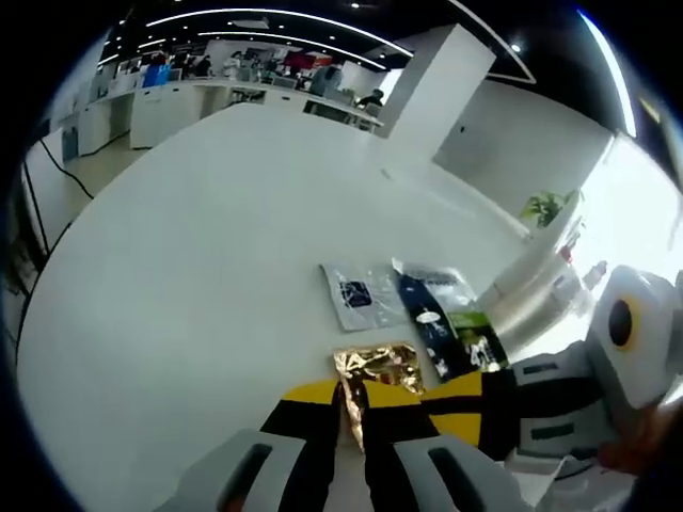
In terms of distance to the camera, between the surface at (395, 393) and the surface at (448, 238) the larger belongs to the surface at (448, 238).
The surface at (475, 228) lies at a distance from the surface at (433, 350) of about 42.0 cm.
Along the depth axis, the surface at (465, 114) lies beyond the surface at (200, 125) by 201.7 cm.
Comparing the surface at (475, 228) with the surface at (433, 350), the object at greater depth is the surface at (475, 228).
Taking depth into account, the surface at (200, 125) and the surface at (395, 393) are 55.7 cm apart.
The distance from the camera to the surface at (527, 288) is 20.4 cm.
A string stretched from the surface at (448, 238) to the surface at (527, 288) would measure 16.5 cm.
